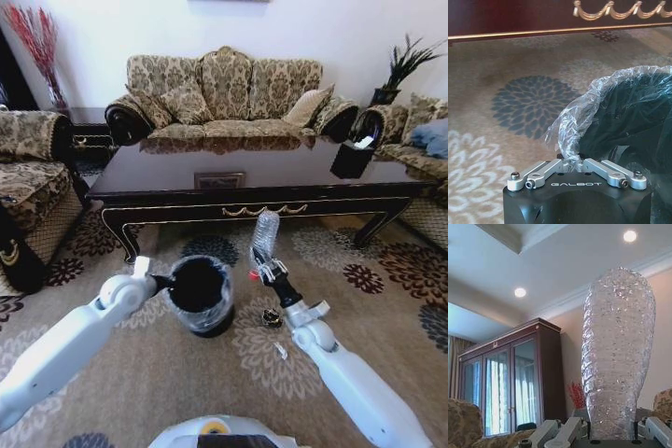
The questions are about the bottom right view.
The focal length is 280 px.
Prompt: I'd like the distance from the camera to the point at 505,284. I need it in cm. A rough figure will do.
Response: roughly 354 centimeters

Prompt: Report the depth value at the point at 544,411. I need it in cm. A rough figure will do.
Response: roughly 300 centimeters

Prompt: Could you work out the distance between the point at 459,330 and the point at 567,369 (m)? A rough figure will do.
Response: roughly 1.69 meters

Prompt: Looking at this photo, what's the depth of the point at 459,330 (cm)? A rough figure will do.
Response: roughly 415 centimeters

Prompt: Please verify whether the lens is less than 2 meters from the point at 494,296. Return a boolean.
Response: false

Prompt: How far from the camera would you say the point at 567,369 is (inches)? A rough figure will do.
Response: roughly 137 inches

